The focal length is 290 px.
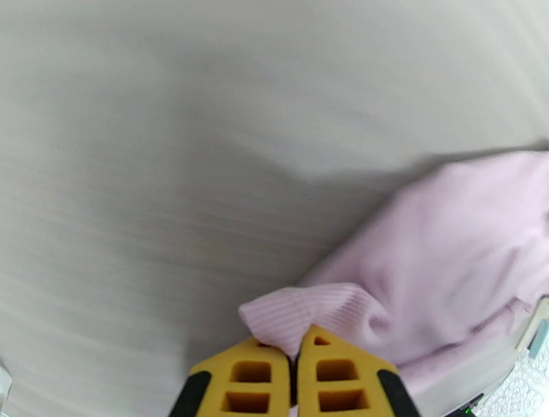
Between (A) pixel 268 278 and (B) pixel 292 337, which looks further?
(A) pixel 268 278

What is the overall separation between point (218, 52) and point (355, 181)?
78mm

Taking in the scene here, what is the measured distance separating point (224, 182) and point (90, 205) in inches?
2.20

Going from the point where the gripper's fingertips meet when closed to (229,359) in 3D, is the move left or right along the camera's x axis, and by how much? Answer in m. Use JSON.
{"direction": "left", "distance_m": 0.017}

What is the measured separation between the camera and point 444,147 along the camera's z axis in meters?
0.137

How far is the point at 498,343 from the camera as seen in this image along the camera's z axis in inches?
11.56

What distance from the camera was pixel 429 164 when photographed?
13.6 cm

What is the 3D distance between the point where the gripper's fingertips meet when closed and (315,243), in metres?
0.049

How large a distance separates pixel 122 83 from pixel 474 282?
258mm

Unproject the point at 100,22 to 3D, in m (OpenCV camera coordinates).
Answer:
(-0.070, -0.068, 0.072)

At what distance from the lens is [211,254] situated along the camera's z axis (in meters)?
0.114

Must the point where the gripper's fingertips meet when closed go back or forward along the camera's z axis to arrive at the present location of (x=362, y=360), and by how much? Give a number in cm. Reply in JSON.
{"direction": "back", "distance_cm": 2.5}

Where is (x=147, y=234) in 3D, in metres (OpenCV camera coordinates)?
(-0.055, 0.013, 0.103)

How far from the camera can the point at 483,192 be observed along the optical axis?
6.26 inches

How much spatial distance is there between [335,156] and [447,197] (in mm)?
81

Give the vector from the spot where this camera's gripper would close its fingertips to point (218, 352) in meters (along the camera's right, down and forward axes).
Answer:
(-0.037, 0.029, 0.040)

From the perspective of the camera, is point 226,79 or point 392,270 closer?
point 226,79

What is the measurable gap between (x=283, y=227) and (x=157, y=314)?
0.232 feet

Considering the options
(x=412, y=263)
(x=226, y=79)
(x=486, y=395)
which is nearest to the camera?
(x=226, y=79)

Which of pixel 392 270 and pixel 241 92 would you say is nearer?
pixel 241 92

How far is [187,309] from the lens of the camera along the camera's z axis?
118 millimetres

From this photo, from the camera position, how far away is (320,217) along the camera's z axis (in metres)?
0.124

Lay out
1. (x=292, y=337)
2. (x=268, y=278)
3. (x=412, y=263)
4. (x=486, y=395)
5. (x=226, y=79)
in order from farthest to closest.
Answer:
(x=486, y=395) → (x=412, y=263) → (x=268, y=278) → (x=226, y=79) → (x=292, y=337)

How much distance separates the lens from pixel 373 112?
118 millimetres

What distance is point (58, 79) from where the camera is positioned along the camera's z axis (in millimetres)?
73

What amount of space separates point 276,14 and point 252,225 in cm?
8.5

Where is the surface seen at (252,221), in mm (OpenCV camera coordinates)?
(-13, 8, 115)
